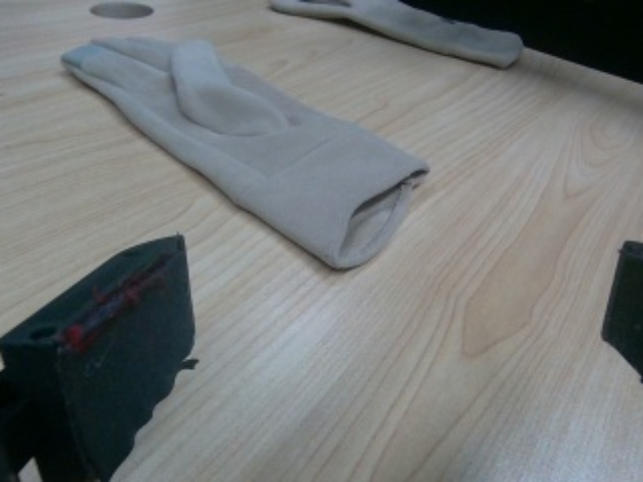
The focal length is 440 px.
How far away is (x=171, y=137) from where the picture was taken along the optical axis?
0.777 feet

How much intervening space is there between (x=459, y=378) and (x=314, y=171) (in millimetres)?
127

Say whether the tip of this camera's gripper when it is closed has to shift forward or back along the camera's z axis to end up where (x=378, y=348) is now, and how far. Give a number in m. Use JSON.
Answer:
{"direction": "forward", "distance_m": 0.034}

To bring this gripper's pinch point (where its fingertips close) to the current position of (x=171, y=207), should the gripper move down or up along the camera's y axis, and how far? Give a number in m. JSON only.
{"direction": "up", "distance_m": 0.022}

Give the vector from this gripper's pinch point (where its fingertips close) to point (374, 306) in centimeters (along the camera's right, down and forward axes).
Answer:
(0.1, 1.6, 4.7)

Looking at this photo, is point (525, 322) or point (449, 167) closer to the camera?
point (525, 322)

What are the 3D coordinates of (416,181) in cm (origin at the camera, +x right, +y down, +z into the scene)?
(5.0, -3.1, 22.3)

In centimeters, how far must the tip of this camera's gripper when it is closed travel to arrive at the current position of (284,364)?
5.2

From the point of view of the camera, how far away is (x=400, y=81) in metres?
0.32

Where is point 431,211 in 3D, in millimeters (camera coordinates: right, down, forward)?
(53, -14, 205)

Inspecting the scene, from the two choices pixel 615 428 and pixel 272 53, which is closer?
pixel 615 428

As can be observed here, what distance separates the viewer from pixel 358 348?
14.6cm

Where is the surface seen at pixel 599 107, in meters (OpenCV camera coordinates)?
(0.215, -0.103, 0.318)

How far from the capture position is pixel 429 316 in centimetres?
15.8

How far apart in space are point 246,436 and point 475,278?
0.346 feet

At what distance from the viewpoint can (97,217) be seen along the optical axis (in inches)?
7.38

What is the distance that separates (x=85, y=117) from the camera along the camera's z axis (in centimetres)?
24.9

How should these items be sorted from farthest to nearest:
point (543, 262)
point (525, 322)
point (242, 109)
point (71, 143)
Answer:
point (242, 109) > point (71, 143) > point (543, 262) > point (525, 322)

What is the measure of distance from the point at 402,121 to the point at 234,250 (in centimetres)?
15.2

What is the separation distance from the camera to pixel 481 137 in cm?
26.7

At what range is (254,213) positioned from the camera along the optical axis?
19.7cm

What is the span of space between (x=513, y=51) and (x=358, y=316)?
32.9 cm

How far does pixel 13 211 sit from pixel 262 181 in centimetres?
10.2

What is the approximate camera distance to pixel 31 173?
0.21 metres

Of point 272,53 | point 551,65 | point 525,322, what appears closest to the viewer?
point 525,322

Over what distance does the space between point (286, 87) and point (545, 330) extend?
22.6 centimetres
